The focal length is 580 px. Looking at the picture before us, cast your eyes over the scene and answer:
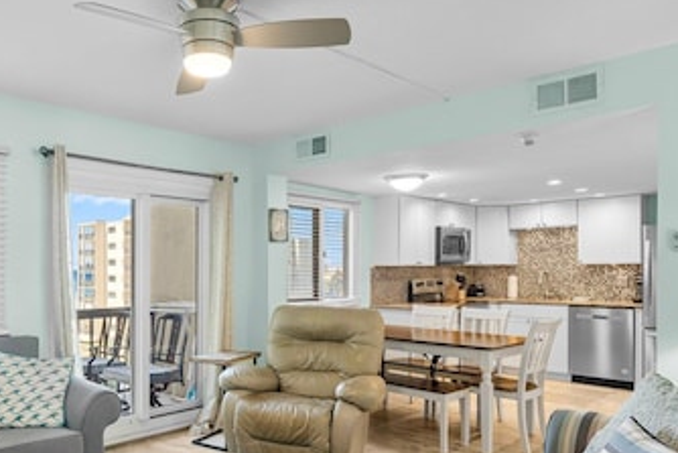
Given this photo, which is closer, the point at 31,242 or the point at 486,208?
the point at 31,242

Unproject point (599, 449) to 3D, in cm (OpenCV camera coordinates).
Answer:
(88, 79, 221)

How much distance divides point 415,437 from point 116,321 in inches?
99.2

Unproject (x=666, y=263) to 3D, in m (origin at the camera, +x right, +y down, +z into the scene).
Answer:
(1.64, 0.21, 3.44)

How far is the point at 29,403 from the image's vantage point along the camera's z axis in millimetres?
2802

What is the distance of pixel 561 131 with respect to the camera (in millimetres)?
3991

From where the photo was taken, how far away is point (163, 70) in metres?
3.26

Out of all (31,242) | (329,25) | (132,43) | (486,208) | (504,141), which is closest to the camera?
(329,25)

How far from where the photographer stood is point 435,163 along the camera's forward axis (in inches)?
199

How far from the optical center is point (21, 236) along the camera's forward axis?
11.6ft

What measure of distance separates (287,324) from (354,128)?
5.19 ft

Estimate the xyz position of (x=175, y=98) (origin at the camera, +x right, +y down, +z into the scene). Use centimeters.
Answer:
(-111, -85, 382)

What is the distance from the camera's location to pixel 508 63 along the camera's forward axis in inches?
140

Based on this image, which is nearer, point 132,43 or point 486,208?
point 132,43

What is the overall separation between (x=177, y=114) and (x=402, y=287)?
4.38 metres

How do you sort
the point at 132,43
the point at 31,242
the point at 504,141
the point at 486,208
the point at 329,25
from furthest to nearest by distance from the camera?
the point at 486,208 > the point at 504,141 > the point at 31,242 > the point at 132,43 > the point at 329,25

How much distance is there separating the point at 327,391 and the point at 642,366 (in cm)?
430

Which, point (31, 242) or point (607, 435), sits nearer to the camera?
point (607, 435)

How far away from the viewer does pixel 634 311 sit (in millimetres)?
6958

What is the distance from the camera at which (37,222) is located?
3641 millimetres

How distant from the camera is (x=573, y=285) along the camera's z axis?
8.07 meters

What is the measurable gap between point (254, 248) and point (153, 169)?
1.29 metres

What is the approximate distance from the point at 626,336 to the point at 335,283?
3116mm
